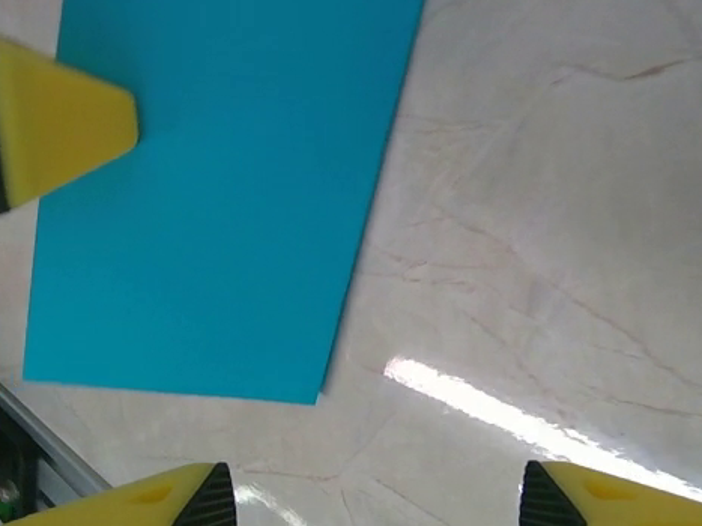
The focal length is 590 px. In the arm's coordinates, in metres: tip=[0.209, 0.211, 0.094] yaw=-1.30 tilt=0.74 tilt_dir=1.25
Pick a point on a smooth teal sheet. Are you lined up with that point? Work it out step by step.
Smooth teal sheet: pixel (196, 260)
Spot straight below the gripper: (566, 377)
Error right in the picture ≈ -0.098 m
Error up in the picture ≈ 0.032 m
Picture right, in the arm's axes = (cos(yaw), sin(yaw)) = (cos(-1.30), sin(-1.30)) = (0.267, -0.964)
Picture up, in the arm's axes = (-sin(yaw), cos(yaw)) = (0.964, 0.267)
Move = error right × picture right + error up × picture up = -0.098 × (0.267, -0.964) + 0.032 × (0.964, 0.267) = (0.005, 0.103) m
New position = tip + move = (0.209, 0.211) + (0.005, 0.103) = (0.214, 0.314) m
Distance to move = √(0.005² + 0.103²) = 0.103 m
Lined up (within 0.02 m)? 0.103 ≥ 0.02, so no
